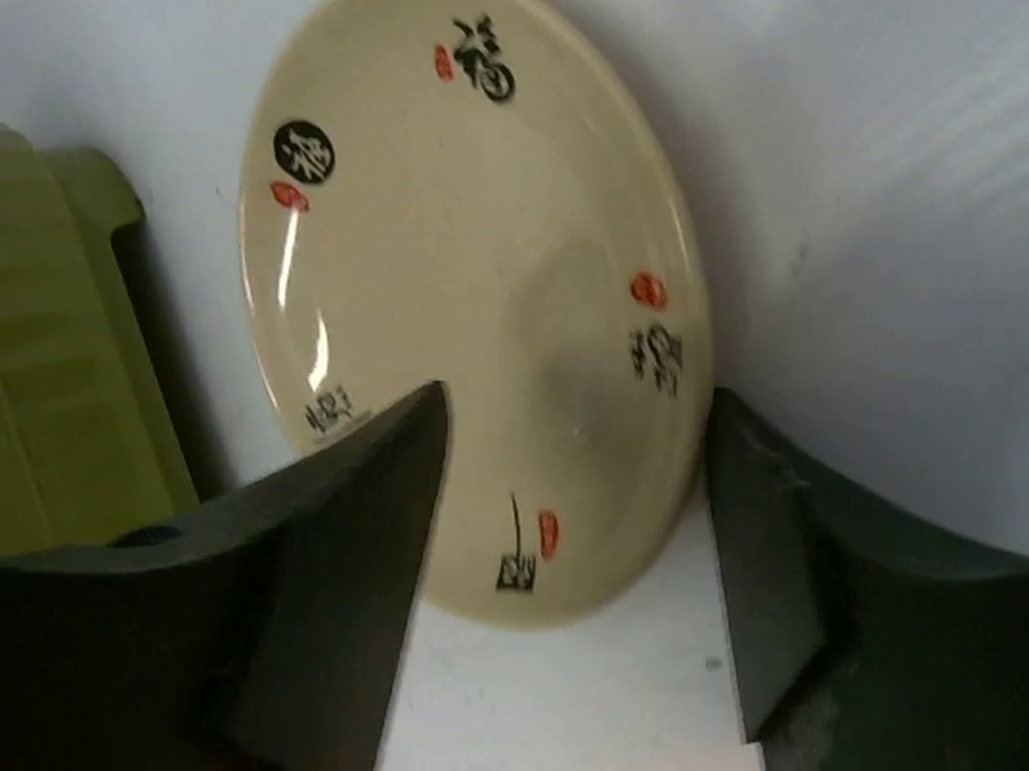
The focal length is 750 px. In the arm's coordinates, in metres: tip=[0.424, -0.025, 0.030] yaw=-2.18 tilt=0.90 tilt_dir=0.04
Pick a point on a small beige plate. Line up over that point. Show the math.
Small beige plate: at (475, 276)
Where the gripper would land: (596, 398)
Offset right in the picture ≈ -0.034 m
Offset up in the picture ≈ 0.023 m
Picture right, in the arm's axes = (cos(yaw), sin(yaw)) = (cos(-2.18), sin(-2.18)) = (-0.572, -0.820)
Picture up, in the arm's axes = (-sin(yaw), cos(yaw)) = (0.820, -0.572)
Move = offset right · picture right + offset up · picture up = -0.034 · (-0.572, -0.820) + 0.023 · (0.820, -0.572) = (0.038, 0.015) m
Goal = tip + move = (0.424, -0.025) + (0.038, 0.015) = (0.462, -0.010) m
Distance to move = √(0.038² + 0.015²) = 0.041 m
Lined up to begin with (within 0.02 m)? 0.041 ≥ 0.02, so no
